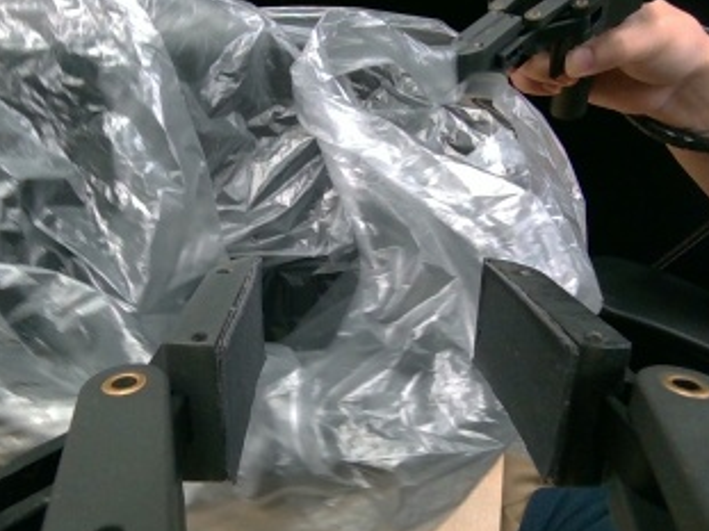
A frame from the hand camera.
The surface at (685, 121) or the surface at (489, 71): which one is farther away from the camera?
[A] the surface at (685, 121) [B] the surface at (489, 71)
A
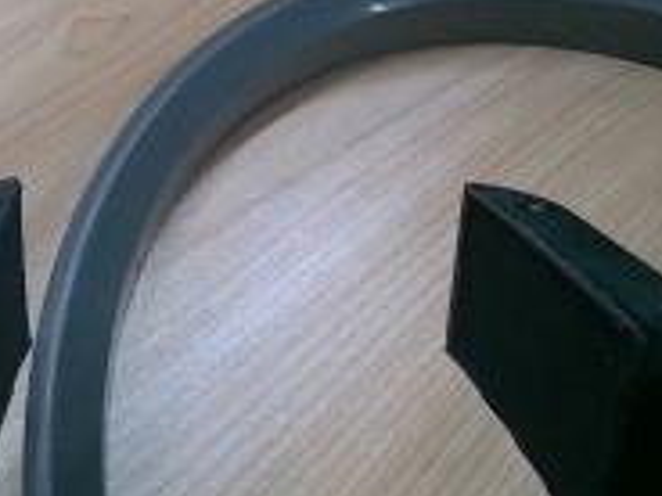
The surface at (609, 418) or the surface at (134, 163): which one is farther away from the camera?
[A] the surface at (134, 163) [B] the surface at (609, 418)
A
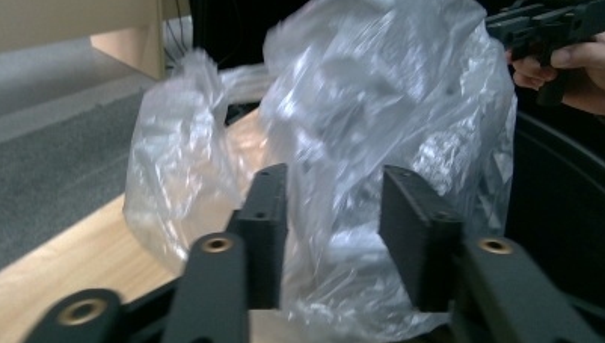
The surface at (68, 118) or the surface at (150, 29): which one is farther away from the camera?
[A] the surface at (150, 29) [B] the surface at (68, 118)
A
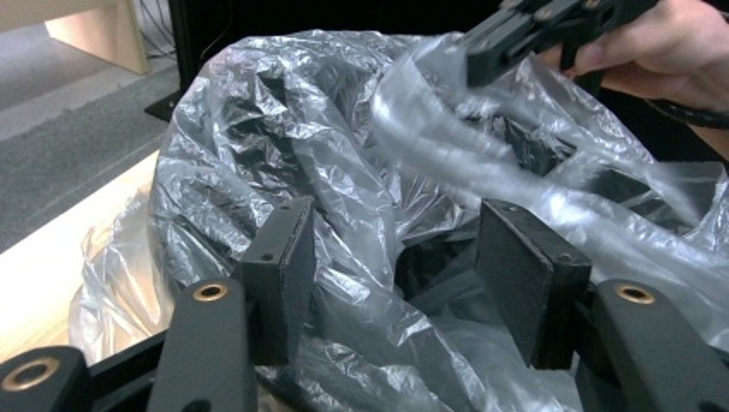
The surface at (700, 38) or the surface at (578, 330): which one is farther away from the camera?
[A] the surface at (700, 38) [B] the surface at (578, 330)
A
